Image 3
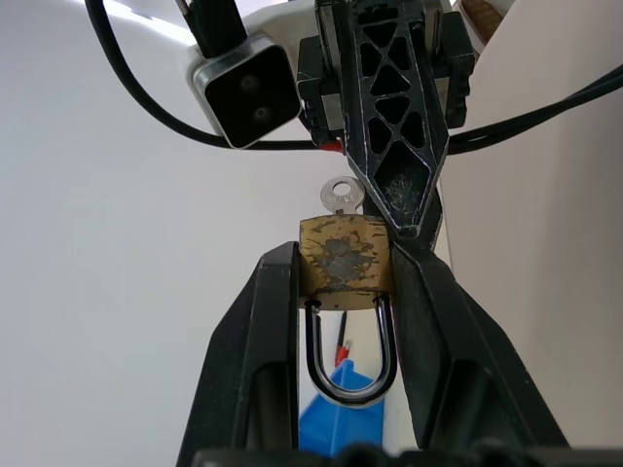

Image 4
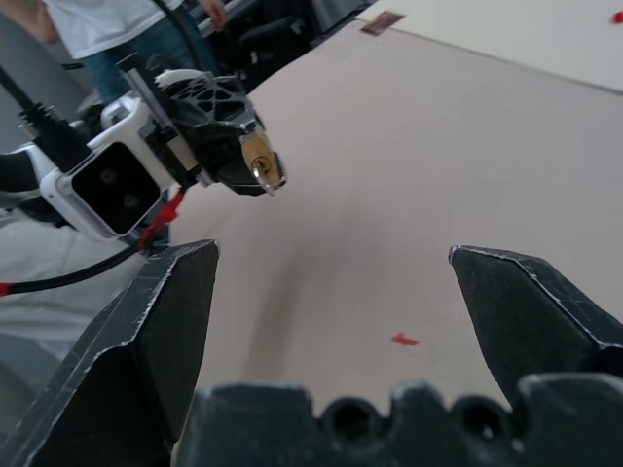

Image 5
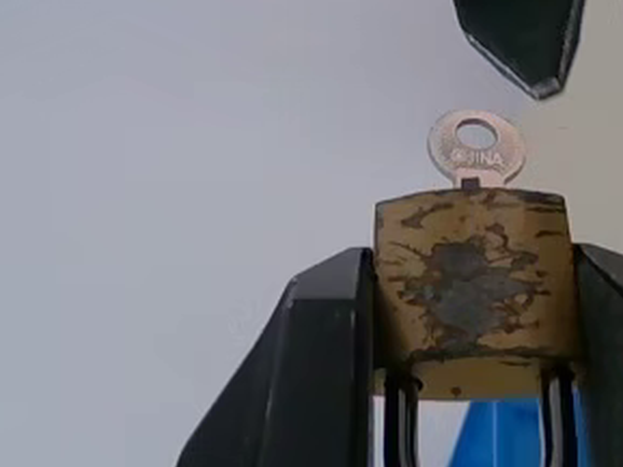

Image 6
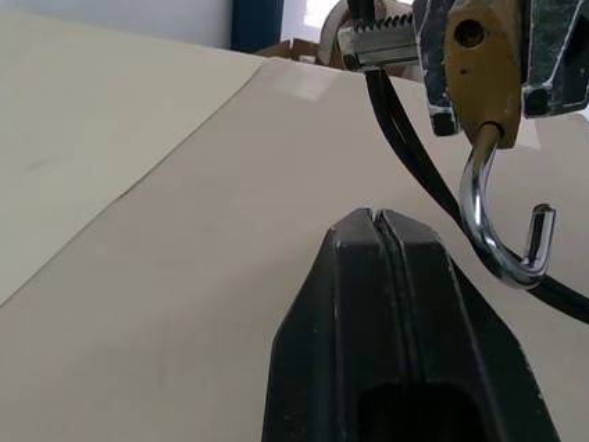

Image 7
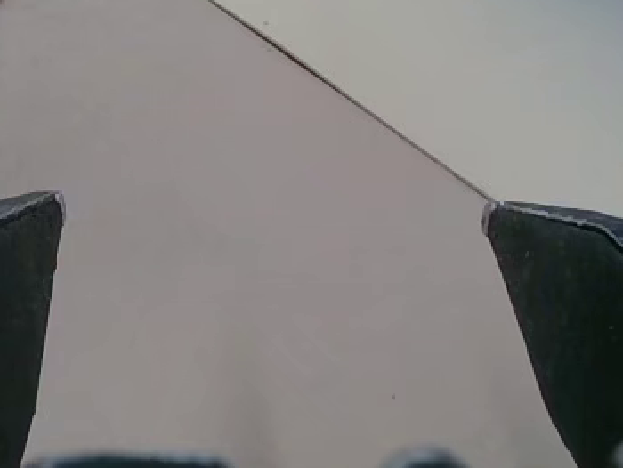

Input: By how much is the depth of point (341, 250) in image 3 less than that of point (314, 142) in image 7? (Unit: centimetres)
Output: 18.0 centimetres
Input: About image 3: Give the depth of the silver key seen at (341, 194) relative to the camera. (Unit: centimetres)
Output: 10.7 centimetres
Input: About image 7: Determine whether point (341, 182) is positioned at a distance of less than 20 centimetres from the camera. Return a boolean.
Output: False
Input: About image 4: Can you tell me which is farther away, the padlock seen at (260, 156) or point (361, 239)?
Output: Point (361, 239)
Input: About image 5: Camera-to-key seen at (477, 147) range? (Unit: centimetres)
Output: 11.1 centimetres
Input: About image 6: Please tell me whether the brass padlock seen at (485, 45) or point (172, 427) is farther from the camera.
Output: Point (172, 427)
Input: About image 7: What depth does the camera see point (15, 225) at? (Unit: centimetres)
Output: 7.9 centimetres
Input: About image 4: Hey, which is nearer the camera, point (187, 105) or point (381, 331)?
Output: Point (187, 105)
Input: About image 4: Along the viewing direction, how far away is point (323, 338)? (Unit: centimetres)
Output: 24.8 centimetres
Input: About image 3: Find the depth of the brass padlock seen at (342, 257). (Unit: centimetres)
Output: 9.5 centimetres
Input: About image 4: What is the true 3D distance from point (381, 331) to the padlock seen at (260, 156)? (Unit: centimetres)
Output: 12.4 centimetres
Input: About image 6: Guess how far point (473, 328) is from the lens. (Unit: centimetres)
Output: 6.5 centimetres
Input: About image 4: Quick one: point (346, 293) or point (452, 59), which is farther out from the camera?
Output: Point (452, 59)
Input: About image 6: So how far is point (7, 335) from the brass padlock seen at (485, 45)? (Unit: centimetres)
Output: 27.0 centimetres
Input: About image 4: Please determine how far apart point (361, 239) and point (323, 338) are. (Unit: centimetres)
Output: 8.3 centimetres
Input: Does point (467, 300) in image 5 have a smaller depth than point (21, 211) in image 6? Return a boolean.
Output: True
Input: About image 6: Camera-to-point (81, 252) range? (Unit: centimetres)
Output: 34.0 centimetres
